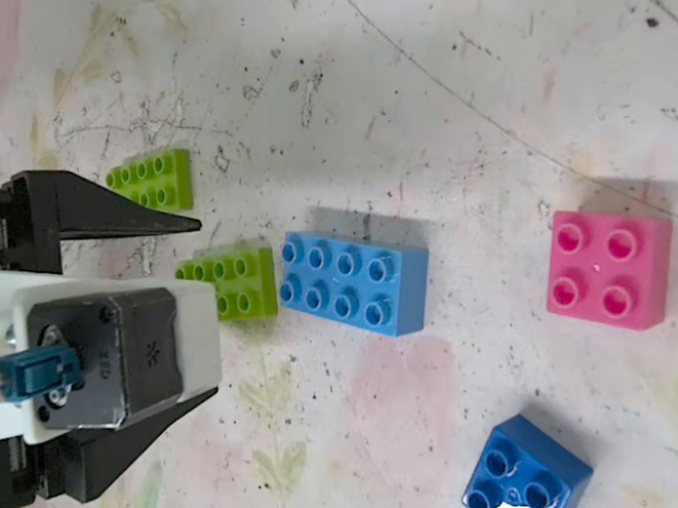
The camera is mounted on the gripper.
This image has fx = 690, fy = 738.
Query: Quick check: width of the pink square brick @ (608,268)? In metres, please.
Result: 0.036 m.
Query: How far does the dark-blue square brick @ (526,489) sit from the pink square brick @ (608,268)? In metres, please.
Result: 0.074 m.
